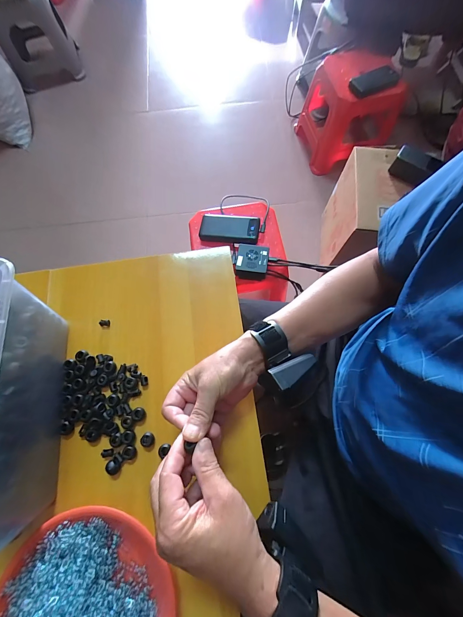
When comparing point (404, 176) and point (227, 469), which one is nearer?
point (227, 469)

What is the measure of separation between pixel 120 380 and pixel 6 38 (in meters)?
1.527

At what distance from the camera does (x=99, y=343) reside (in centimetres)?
39.4

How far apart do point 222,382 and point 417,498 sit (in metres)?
0.218

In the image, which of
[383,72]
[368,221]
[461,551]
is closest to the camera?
[461,551]

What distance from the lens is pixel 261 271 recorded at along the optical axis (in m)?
0.628

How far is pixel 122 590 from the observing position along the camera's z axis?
0.300 metres

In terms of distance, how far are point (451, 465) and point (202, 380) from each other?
0.232m

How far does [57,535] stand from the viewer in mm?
304

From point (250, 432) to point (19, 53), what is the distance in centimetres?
167.0

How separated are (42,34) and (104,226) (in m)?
0.784

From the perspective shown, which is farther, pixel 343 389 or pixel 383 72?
pixel 383 72

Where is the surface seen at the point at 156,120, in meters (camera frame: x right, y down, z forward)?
(-0.295, -0.736, 1.047)

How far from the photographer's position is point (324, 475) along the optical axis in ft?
1.410

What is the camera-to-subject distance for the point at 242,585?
0.212 meters

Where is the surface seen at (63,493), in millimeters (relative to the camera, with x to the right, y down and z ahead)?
(-213, 235, 340)

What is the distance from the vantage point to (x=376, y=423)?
29.7 cm

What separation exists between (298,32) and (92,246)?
4.254 ft

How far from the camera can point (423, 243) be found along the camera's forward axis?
0.254 m

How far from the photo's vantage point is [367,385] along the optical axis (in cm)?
33.1

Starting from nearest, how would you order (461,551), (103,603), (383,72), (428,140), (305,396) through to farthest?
(461,551), (103,603), (305,396), (383,72), (428,140)

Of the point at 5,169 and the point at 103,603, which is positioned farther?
the point at 5,169

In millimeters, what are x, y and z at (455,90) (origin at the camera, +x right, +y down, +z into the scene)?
(884, -859, 1053)
